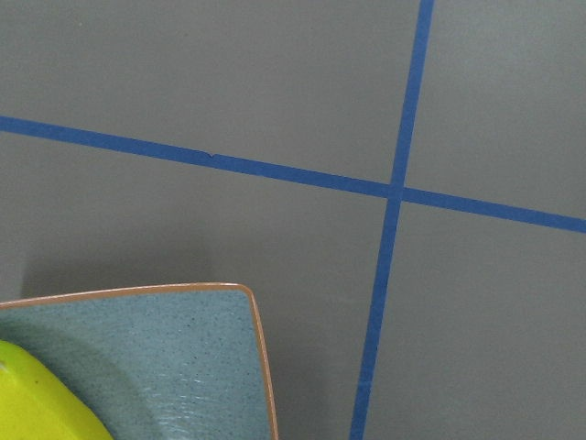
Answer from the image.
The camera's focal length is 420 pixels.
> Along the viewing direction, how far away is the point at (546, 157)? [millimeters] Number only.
319
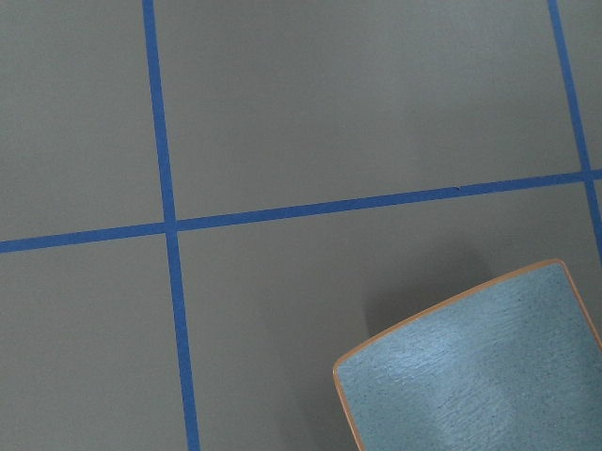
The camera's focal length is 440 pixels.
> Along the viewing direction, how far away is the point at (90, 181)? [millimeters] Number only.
385
